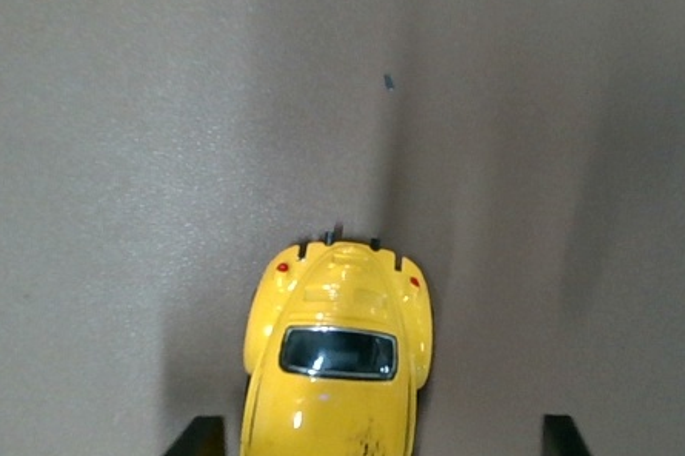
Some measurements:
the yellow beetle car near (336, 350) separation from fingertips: 4.5 centimeters
